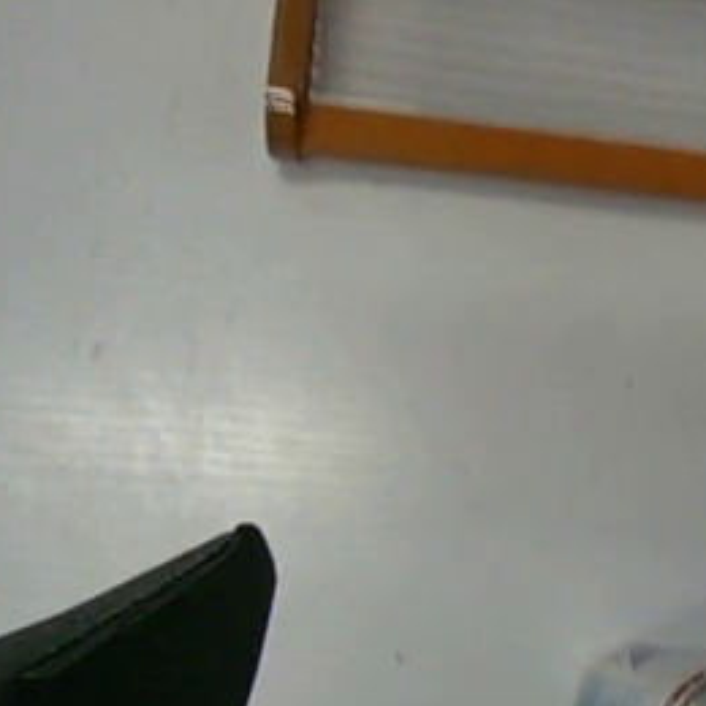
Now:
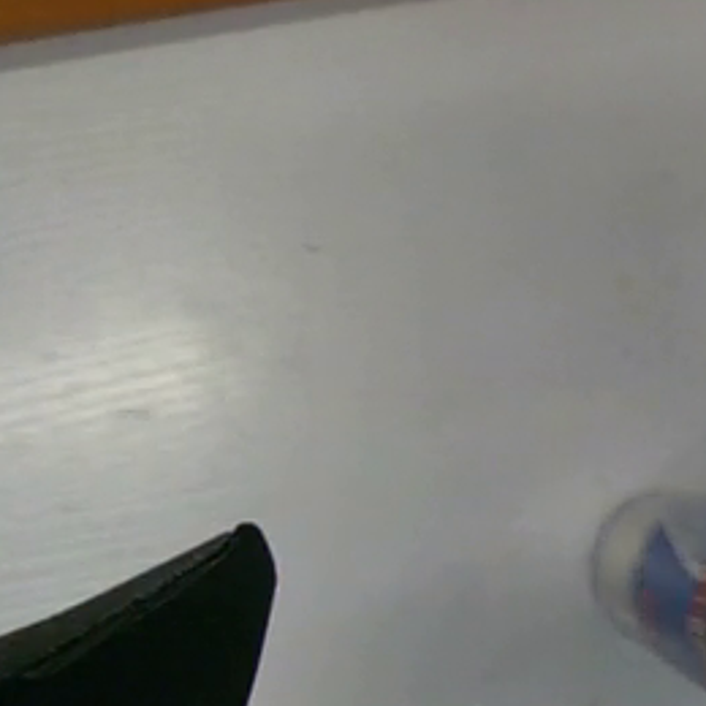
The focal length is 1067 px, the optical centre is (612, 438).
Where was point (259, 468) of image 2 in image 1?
[539, 537]
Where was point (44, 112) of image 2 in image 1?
[469, 229]
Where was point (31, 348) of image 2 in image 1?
[403, 395]
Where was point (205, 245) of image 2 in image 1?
[551, 358]
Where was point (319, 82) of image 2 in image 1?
[668, 265]
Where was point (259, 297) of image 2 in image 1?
[579, 408]
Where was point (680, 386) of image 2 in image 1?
out of view
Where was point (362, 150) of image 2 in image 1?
[685, 323]
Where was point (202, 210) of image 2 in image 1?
[557, 331]
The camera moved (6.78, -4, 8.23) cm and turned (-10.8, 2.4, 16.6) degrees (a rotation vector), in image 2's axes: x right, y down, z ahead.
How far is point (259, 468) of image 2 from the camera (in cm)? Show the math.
In image 1: (539, 537)
Lens distortion: small
Corrected for the turn = (539, 537) rotated by (10.8, -2.4, -16.6) degrees = (497, 361)
Shift in x = 497 - 259 = 238 px
Pixels from centre = 497 - 612 = -115 px
Depth = (focal length * move right - pixels from centre * move ahead) / shift = (1067 * 6.78 - (-115) * 8.23) / 238 = (7234.26 - (-946.45)) / 238 = 8180.71 / 238 = 34.4 cm
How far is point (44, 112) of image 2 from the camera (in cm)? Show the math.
In image 1: (469, 229)
Lens distortion: small
Corrected for the turn = (469, 229) rotated by (10.8, -2.4, -16.6) degrees = (327, 71)
Shift in x = 327 - 44 = 283 px
Pixels from centre = 327 - 612 = -285 px
Depth = (focal length * move right - pixels from centre * move ahead) / shift = (1067 * 6.78 - (-285) * 8.23) / 283 = (7234.26 - (-2345.55)) / 283 = 9579.81 / 283 = 33.9 cm
